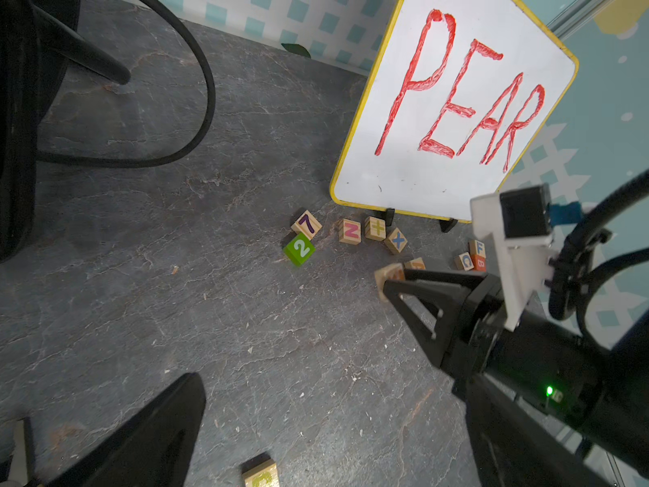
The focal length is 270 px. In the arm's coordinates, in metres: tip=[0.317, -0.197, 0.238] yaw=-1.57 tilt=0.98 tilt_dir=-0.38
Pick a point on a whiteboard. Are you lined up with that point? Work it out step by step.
Whiteboard: at (424, 175)
Where the gripper would land if lowered straight down: (223, 373)
Error right in the image ≈ 0.242 m
Error up in the image ≈ 0.257 m
Image right, in the arm's axes = (cos(yaw), sin(yaw)) = (cos(-1.57), sin(-1.57)) = (0.001, -1.000)
Image up, in the arm's axes = (-sin(yaw), cos(yaw)) = (1.000, 0.001)
Move = error right × image right + error up × image up = 0.242 × (0.001, -1.000) + 0.257 × (1.000, 0.001) = (0.257, -0.242) m
New position = tip + move = (0.317, -0.197) + (0.257, -0.242) = (0.574, -0.439) m
Length of the move = √(0.257² + (-0.242)²) = 0.353 m
Lined up (within 0.02 m)? 0.353 ≥ 0.02, so no
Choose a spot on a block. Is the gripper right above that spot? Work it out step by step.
Block: at (306, 224)
Where the gripper would land if lowered straight down: (223, 373)
Error right in the image ≈ 0.076 m
Error up in the image ≈ 0.167 m
Image right, in the arm's axes = (cos(yaw), sin(yaw)) = (cos(-1.57), sin(-1.57)) = (0.001, -1.000)
Image up, in the arm's axes = (-sin(yaw), cos(yaw)) = (1.000, 0.001)
Move = error right × image right + error up × image up = 0.076 × (0.001, -1.000) + 0.167 × (1.000, 0.001) = (0.167, -0.076) m
New position = tip + move = (0.317, -0.197) + (0.167, -0.076) = (0.484, -0.273) m
Length of the move = √(0.167² + (-0.076)²) = 0.183 m
Lined up (within 0.02 m)? 0.183 ≥ 0.02, so no
